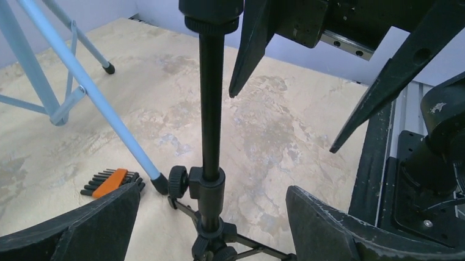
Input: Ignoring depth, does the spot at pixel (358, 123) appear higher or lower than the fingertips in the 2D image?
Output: higher
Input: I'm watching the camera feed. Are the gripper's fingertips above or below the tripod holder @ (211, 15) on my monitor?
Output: below
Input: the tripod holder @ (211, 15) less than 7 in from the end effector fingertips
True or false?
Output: true
